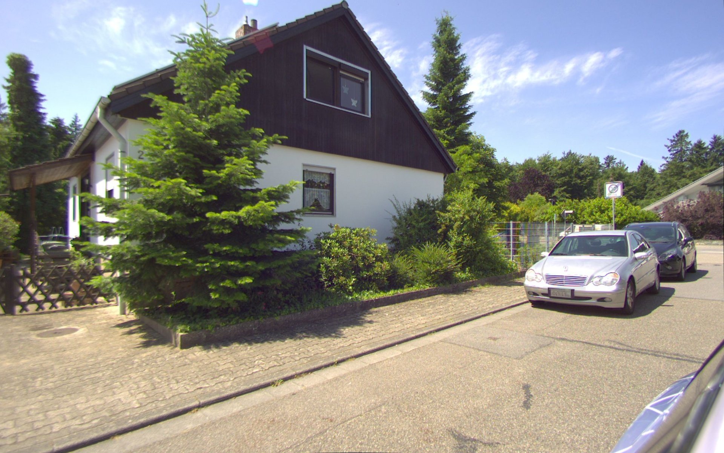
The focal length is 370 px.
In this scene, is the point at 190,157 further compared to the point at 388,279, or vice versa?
the point at 388,279

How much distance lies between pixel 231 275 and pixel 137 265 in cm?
126

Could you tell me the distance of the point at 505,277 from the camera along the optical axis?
10.3 m

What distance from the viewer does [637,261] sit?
6954mm

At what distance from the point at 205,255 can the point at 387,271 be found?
3.93 metres

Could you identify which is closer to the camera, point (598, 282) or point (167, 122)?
point (167, 122)

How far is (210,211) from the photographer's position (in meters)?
5.15

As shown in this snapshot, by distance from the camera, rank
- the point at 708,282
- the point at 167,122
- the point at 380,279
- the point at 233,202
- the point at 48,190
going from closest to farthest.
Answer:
the point at 167,122 < the point at 233,202 < the point at 380,279 < the point at 708,282 < the point at 48,190

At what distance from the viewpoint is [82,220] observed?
534 centimetres

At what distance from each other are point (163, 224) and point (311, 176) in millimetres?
4927

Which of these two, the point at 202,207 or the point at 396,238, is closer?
the point at 202,207

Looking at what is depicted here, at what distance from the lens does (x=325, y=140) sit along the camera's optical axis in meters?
9.78

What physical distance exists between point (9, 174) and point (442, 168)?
474 inches

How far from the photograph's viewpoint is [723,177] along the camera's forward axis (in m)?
39.0

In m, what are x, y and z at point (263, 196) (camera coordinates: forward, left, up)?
(5.68, 1.43, 0.37)

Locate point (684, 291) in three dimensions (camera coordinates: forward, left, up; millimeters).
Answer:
(8387, -7329, -1492)

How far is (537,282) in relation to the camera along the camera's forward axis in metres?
7.10

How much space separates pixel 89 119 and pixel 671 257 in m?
14.4

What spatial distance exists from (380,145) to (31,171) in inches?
349

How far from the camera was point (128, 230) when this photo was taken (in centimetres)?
528

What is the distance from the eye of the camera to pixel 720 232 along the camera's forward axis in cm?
3051

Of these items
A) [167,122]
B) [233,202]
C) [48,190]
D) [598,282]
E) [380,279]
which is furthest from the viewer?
[48,190]

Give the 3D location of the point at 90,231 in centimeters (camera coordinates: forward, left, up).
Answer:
(553, 394, -13)
